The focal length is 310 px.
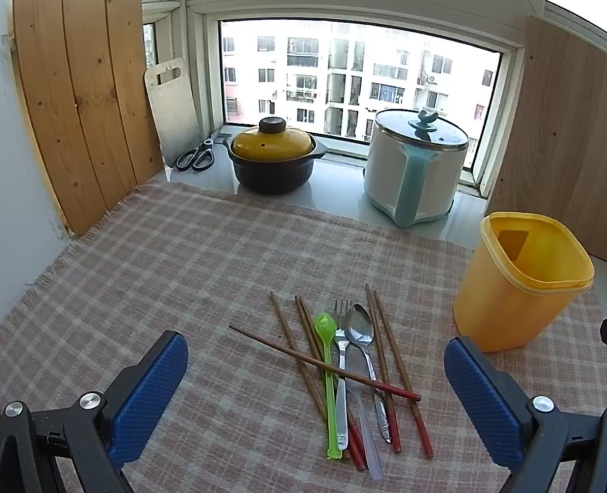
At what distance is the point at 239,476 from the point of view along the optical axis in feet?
0.750

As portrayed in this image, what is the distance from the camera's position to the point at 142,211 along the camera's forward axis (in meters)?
0.523

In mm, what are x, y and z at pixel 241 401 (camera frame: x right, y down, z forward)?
(-65, 159, 289)

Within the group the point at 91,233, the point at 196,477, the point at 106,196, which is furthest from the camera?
the point at 106,196

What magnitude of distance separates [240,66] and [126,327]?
0.636 m

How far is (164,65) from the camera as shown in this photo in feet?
1.789

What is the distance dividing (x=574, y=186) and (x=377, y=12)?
505mm

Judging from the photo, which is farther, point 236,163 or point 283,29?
point 283,29

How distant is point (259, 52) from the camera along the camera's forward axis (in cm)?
63.1

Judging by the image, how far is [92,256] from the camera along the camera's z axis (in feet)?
1.424

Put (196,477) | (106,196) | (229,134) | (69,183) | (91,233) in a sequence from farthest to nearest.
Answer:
(229,134) → (106,196) → (91,233) → (69,183) → (196,477)

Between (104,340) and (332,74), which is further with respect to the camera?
(332,74)

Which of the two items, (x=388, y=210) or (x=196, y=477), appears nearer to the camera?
(x=196, y=477)

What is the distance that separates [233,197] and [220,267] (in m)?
0.174

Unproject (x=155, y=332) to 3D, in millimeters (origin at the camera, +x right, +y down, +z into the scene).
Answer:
(-182, 104, 344)

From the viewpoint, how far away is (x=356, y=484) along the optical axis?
0.739ft

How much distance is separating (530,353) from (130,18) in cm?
84.8

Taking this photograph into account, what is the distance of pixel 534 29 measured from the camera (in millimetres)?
325

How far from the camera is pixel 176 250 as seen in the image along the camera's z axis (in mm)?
450

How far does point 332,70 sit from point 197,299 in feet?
1.792

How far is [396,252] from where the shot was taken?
0.459 meters

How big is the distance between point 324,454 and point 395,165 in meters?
0.402

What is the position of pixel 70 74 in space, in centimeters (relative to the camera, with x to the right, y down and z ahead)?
(-38.1, -27.9, 34.3)
